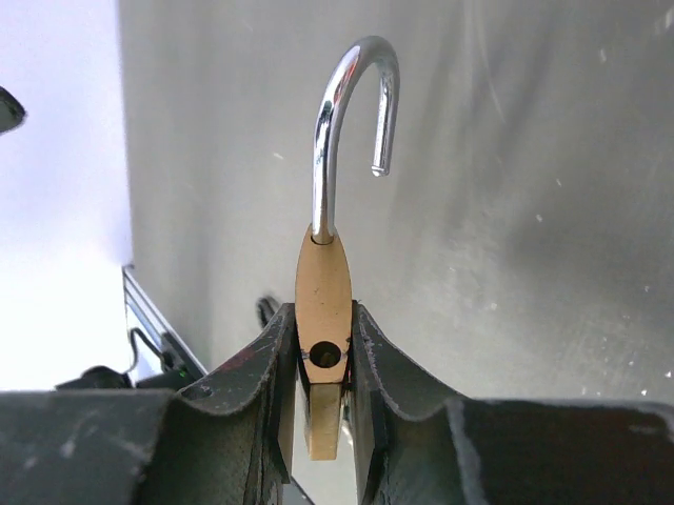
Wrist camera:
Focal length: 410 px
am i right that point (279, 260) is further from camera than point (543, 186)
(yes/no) Yes
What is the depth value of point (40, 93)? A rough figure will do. Close to 56 cm.
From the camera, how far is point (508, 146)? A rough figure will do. It's 18 cm away.
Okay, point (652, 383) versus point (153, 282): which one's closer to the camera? I'd say point (652, 383).
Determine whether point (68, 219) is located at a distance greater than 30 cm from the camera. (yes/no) Yes
